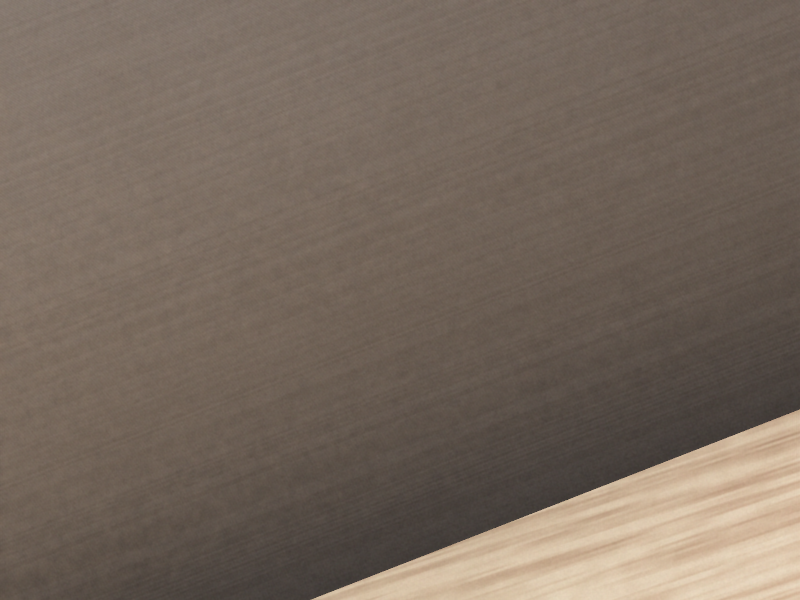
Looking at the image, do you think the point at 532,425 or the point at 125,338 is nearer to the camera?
the point at 125,338

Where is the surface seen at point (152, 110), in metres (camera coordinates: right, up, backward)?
(-0.054, 0.041, -0.523)

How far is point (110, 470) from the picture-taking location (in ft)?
1.89

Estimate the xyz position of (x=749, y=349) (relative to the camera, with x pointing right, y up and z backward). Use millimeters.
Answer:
(87, -12, -605)

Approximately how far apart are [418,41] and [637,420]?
5.10 inches

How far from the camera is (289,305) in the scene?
56.2 centimetres

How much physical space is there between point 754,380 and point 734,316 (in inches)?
0.88

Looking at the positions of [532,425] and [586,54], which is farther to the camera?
[532,425]

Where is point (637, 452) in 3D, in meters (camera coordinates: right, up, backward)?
(0.060, -0.039, -0.615)

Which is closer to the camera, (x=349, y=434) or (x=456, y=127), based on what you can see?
(x=456, y=127)

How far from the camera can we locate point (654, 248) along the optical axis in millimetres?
579

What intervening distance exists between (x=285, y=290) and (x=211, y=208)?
0.098 feet

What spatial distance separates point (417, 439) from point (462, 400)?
0.049 ft

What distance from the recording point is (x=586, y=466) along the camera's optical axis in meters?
0.61

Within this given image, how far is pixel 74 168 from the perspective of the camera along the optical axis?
0.53m

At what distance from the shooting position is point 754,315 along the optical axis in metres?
0.60

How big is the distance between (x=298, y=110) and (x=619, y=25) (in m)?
0.07

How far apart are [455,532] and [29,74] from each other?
175 millimetres

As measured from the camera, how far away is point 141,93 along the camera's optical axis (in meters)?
0.52

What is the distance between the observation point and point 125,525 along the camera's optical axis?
0.59 metres

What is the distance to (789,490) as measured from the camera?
0.60m
